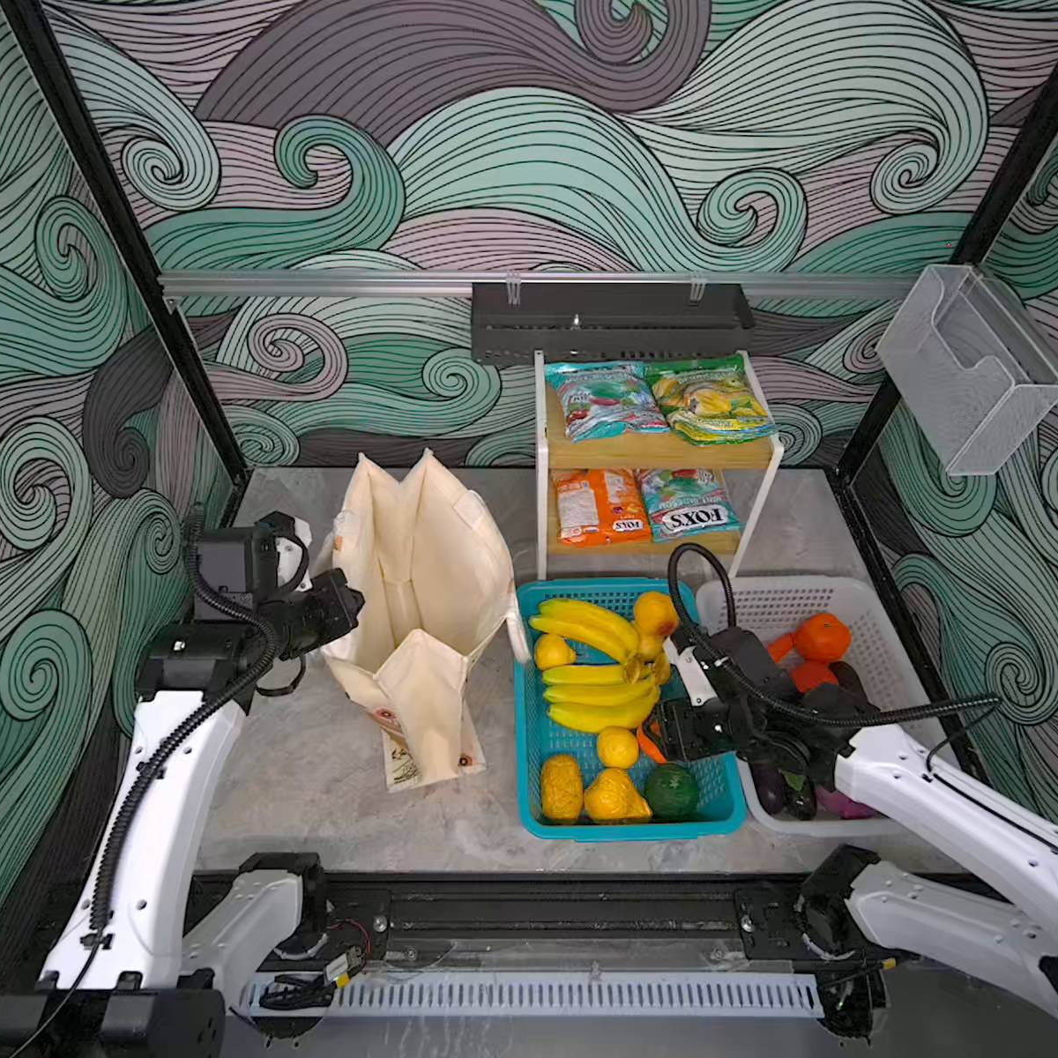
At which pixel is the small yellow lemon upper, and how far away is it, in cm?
(551, 651), 93.9 cm
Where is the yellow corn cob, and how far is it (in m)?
(562, 786), 0.808 m
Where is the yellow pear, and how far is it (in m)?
(613, 799), 0.786 m
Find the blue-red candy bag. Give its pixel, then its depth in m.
(595, 400), 0.793 m
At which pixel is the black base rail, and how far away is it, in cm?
(383, 916), 75.2 cm
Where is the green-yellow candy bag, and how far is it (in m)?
(707, 403), 0.792 m
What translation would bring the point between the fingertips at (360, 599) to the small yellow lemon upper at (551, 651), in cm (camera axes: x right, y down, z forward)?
23.6, 10.0, 18.6
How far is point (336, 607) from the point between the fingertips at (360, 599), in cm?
10.8
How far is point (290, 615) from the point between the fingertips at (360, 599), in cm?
15.0
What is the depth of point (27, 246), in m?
0.744
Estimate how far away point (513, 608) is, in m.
0.726
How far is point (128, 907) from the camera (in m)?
0.390
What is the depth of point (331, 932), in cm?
74.1
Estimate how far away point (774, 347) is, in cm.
107.0
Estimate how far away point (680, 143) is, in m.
0.830
